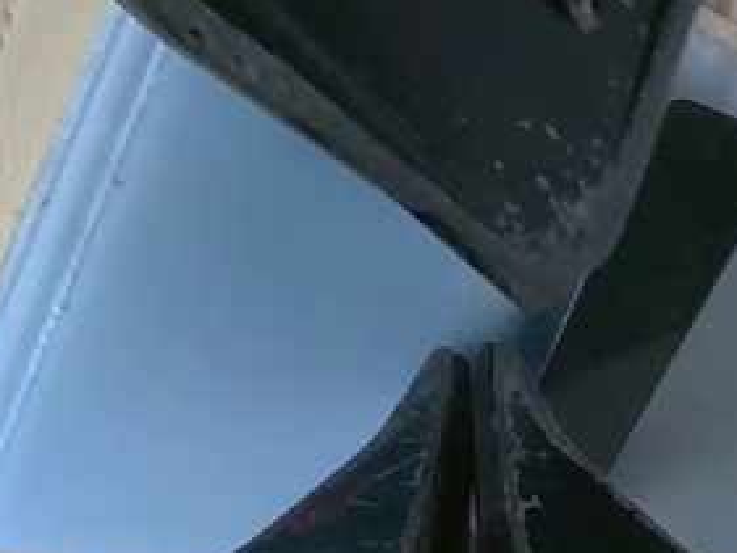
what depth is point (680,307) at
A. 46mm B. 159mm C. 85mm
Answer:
B
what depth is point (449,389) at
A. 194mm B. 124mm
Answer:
B
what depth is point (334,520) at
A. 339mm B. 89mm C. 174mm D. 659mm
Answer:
B
